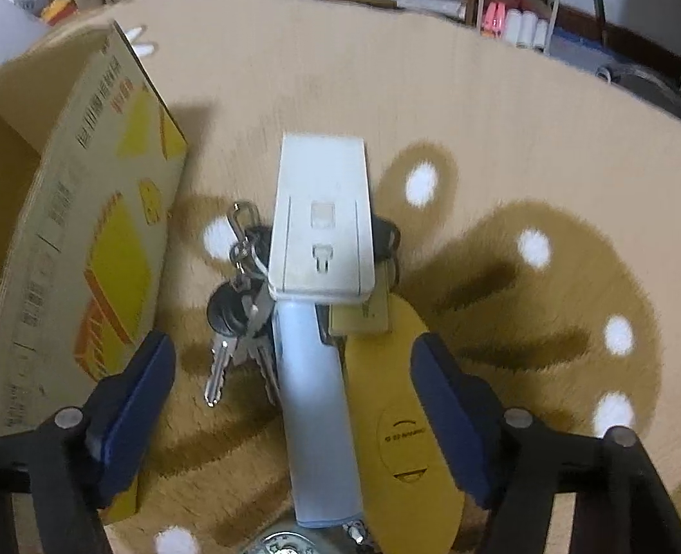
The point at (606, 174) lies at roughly 21.6 cm from the camera.
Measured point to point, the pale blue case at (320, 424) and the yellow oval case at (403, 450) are 4.1 cm apart.
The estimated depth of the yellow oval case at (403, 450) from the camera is 16.7 cm.
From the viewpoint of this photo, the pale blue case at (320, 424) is 16.3 cm away.
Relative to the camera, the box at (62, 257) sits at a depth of 12.4 cm.
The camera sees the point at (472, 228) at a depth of 20.8 cm.
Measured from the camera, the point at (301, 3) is 32.0 cm away.
